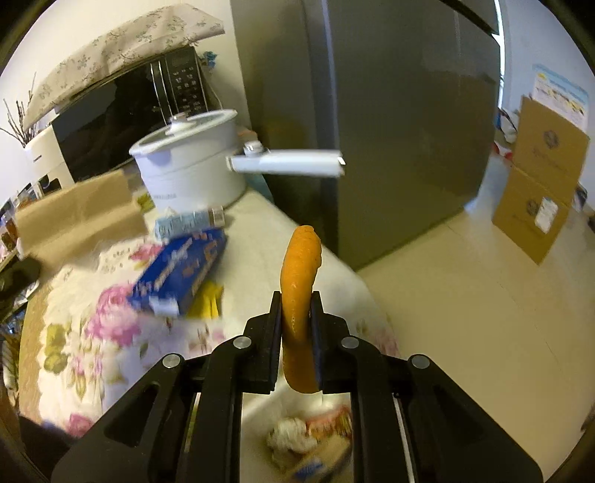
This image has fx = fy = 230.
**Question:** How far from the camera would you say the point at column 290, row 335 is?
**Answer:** about 10.1 cm

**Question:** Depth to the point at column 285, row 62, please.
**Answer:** about 38.1 cm

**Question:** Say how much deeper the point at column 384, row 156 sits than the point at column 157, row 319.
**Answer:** about 16.1 cm

